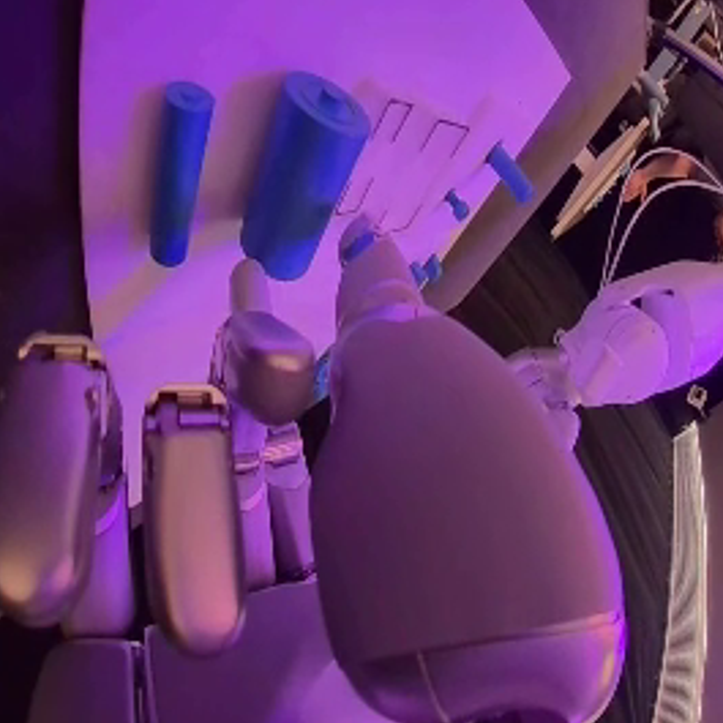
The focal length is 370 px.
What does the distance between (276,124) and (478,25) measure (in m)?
0.124

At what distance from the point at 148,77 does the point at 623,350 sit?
15.83 inches

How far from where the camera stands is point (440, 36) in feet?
0.478

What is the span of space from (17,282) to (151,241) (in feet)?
0.158

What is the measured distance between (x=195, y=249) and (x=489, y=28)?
0.574ft

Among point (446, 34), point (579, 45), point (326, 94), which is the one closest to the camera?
point (326, 94)

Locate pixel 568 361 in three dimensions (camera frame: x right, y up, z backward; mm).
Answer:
(222, 0, -365)

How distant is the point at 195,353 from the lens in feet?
0.639

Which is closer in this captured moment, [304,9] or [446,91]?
[304,9]

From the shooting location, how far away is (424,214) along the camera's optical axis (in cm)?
27.5

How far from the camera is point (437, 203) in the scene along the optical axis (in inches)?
10.89

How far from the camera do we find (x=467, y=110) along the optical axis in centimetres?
20.9

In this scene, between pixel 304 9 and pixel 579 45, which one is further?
pixel 579 45

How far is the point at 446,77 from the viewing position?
171 mm

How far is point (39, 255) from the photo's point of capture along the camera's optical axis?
0.292ft

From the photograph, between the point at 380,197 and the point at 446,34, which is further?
the point at 380,197

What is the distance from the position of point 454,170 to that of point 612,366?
0.226m

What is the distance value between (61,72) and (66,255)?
5.2 cm

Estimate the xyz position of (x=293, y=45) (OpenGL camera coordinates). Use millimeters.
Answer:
(-21, 84, -105)

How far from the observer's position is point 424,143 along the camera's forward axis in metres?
0.182

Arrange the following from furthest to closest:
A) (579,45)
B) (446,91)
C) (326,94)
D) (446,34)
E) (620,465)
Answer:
(620,465), (579,45), (446,91), (446,34), (326,94)

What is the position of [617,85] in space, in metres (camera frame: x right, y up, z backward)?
(0.395, 0.332, -0.433)

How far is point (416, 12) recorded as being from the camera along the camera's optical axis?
12.6cm
